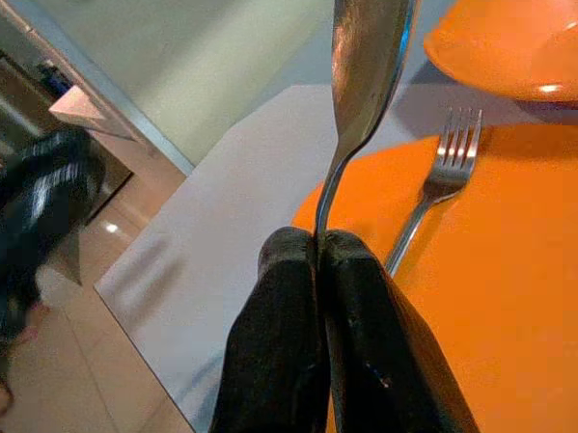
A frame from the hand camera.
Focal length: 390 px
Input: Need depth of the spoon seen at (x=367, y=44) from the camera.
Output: 9 cm
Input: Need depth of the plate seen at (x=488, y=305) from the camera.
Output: 19 cm
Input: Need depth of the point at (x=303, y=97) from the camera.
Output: 44 cm
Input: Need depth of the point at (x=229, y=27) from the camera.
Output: 50 cm
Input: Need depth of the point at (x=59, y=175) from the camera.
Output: 17 cm
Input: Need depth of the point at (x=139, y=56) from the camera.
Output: 45 cm
